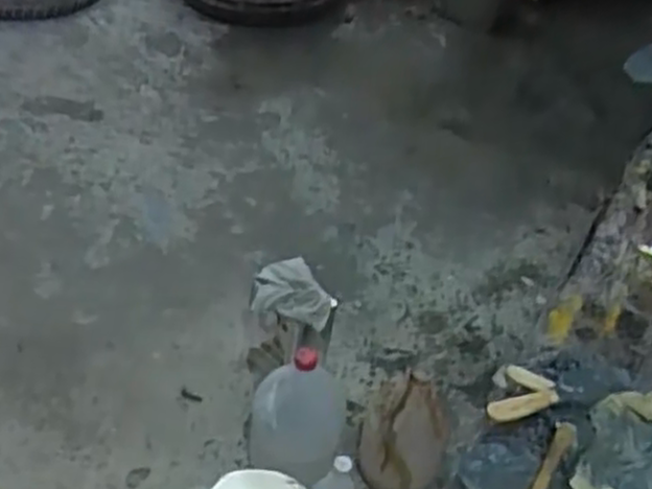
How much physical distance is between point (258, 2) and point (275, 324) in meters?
1.660

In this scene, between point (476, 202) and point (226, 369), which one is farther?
point (476, 202)

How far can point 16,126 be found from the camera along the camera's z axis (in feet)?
7.096

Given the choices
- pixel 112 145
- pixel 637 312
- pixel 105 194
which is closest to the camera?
pixel 637 312

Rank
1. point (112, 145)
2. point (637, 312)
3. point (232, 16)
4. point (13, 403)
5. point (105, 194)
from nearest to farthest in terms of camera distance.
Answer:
point (637, 312) → point (13, 403) → point (105, 194) → point (112, 145) → point (232, 16)

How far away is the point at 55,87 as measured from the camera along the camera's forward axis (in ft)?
7.643

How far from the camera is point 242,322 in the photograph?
1.759 metres

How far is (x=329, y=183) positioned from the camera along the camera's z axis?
2.229m

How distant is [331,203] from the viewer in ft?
7.116

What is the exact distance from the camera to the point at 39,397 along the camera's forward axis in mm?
1586

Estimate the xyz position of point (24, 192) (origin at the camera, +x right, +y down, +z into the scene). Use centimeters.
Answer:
(-77.3, -13.3, 200.3)

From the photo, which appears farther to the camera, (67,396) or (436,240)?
(436,240)

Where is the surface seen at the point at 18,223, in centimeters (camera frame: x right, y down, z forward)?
(-77.4, -5.4, 196.4)

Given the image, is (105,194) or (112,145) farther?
(112,145)

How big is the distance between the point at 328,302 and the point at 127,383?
460 millimetres

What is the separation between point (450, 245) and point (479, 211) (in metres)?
0.156

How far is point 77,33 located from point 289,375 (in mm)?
1704

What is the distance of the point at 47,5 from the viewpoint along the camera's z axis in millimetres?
2509

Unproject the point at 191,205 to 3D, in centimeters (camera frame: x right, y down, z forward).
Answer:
(-35.3, -10.3, 207.7)

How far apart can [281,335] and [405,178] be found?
2.663 ft

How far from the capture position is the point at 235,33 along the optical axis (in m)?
2.800

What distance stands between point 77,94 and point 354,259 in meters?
0.984

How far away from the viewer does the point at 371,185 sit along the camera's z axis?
221.2cm
